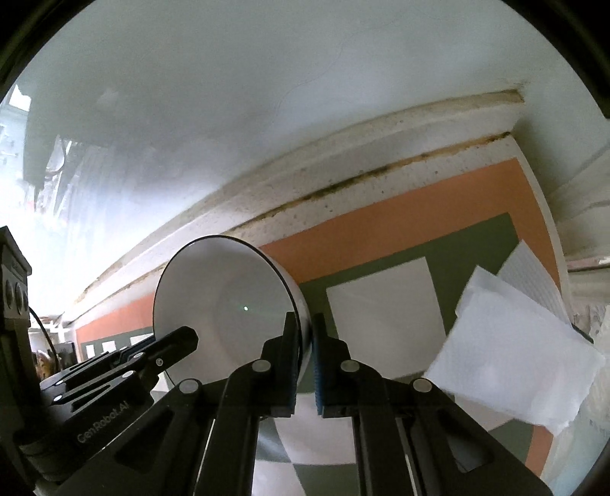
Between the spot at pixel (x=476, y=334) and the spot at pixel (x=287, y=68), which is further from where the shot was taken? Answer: The spot at pixel (x=476, y=334).
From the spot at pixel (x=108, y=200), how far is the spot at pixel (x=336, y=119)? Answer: Around 16.4 cm.
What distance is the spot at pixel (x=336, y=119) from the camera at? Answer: Around 12.4 cm.
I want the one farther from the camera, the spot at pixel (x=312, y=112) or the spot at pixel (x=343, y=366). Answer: The spot at pixel (x=312, y=112).
